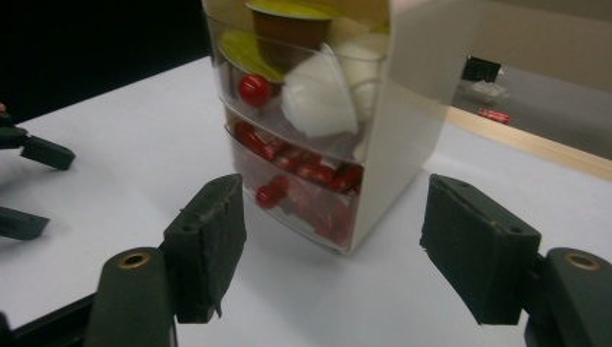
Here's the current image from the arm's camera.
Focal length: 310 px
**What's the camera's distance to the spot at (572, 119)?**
About 67.8 inches

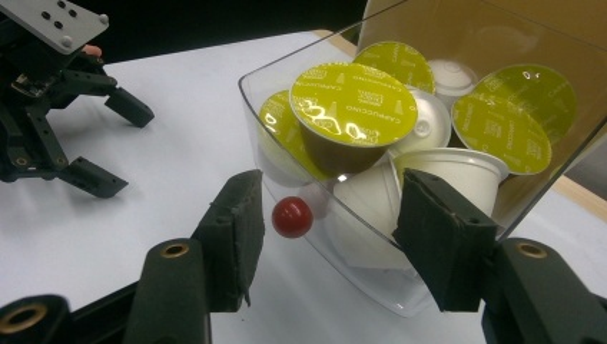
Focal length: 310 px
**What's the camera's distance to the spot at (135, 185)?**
About 10.5 inches

